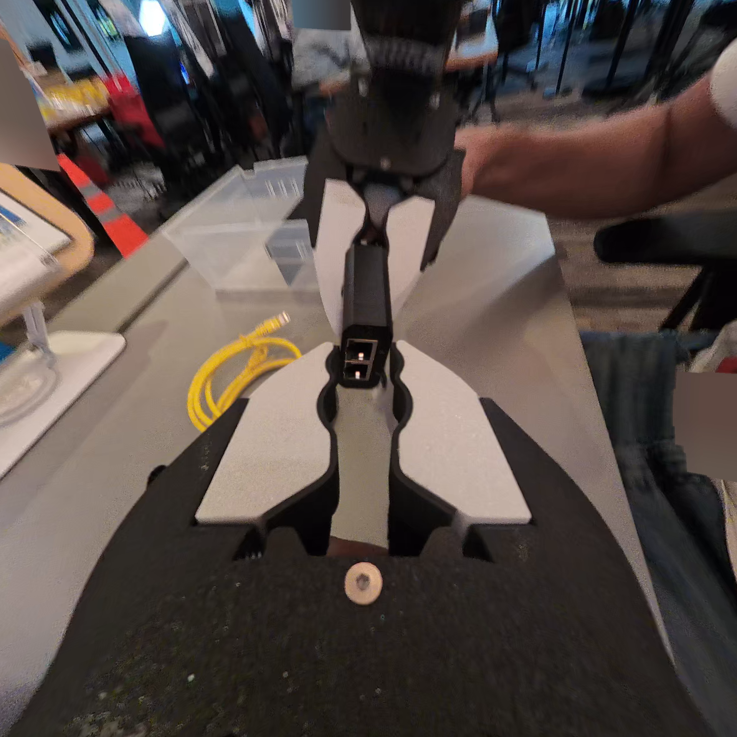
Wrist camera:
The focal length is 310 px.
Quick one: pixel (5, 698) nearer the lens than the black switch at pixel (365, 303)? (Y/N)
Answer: N.
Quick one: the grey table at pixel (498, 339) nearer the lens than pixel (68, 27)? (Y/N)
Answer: Y.
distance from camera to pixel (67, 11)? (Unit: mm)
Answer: 3746 millimeters or so.
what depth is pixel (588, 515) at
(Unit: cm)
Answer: Maybe 6.3 centimeters.
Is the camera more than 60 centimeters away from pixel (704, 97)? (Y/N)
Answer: N.
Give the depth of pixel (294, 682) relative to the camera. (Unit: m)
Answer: Roughly 0.040 meters from the viewpoint.
